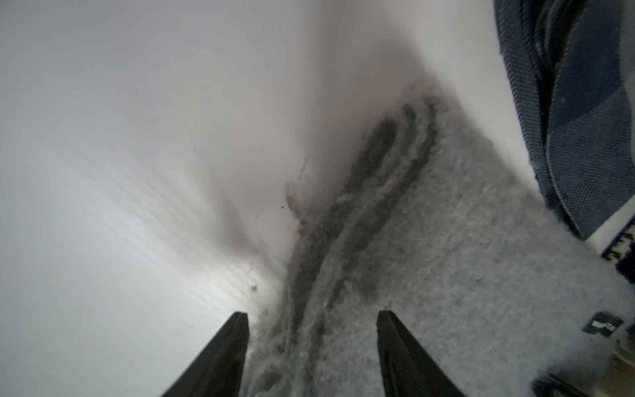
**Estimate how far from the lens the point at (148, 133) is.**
90 millimeters from the camera.

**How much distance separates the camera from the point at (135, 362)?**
Around 113 millimeters.

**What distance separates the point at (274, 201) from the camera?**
Roughly 115 millimeters.

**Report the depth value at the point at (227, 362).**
It's 73 millimeters away.

